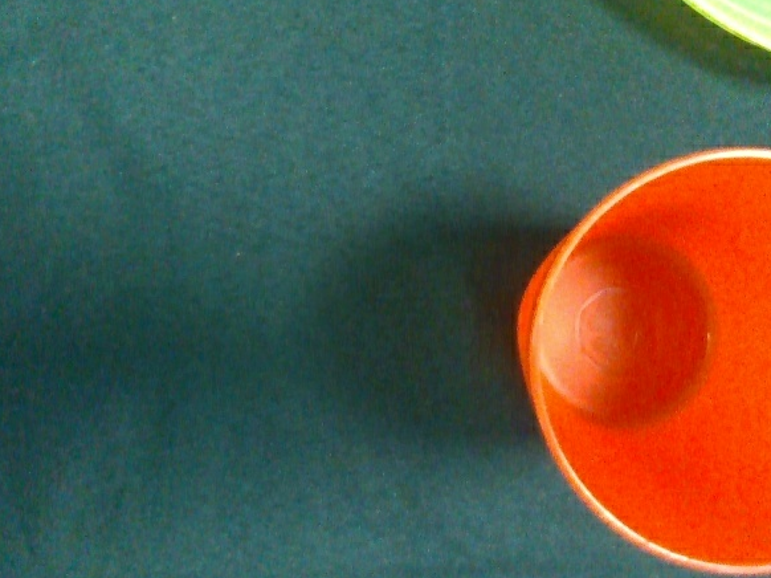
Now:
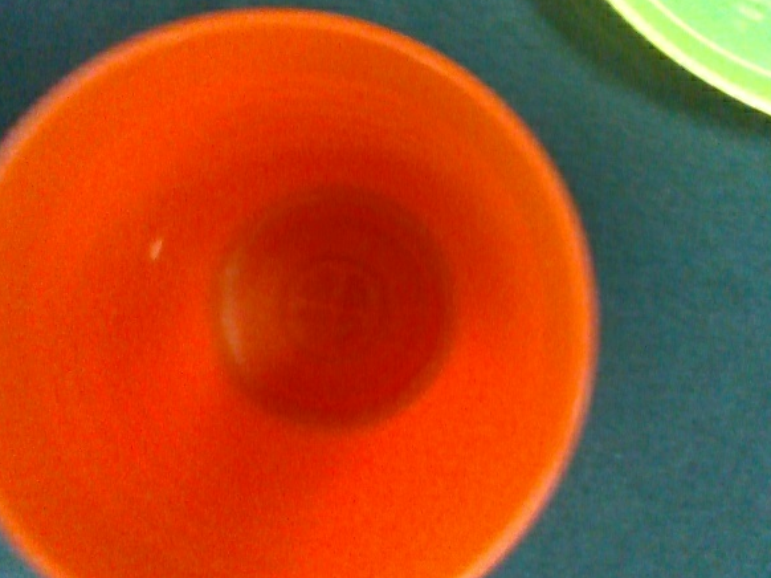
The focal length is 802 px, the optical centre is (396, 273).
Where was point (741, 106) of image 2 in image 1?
out of view
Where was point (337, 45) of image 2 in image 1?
[701, 167]
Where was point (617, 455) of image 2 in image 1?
out of view
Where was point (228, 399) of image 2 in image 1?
[575, 428]
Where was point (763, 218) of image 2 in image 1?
out of view
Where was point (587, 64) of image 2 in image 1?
[728, 83]
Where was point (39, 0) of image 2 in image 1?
[306, 190]
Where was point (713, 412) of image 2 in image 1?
out of view
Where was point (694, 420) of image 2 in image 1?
out of view
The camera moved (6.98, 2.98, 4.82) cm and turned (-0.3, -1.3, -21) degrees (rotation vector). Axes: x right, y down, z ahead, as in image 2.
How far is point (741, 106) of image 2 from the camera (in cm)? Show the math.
In image 1: out of view, so can't triangulate
Depth by eye ≈ 17.8 cm
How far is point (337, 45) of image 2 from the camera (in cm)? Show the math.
In image 1: (701, 167)
Lens distortion: small
With the camera's turn undone = (701, 167) rotated by (0.3, 1.3, 21) degrees = (740, 283)
Shift in x = 740 - 337 = 403 px
Pixels from centre = 740 - 396 = 344 px
Depth = (focal length * move right - pixels from centre * move ahead) / shift = (802 * 6.98 - 344 * 4.82) / 403 = (5597.96 - 1658.08) / 403 = 3939.88 / 403 = 9.8 cm
